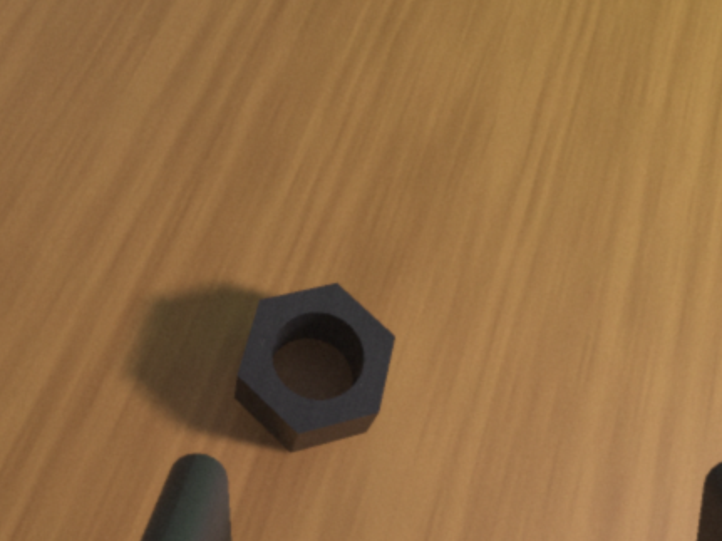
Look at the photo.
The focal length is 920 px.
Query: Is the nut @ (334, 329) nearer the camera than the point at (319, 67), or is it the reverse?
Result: The nut @ (334, 329)
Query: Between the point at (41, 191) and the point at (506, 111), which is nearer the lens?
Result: The point at (41, 191)
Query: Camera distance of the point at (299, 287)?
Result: 23.1 cm
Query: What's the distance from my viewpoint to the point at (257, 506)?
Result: 20.6 cm
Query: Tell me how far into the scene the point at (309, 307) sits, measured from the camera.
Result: 21.0 cm
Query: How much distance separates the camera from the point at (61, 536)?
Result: 19.7 cm
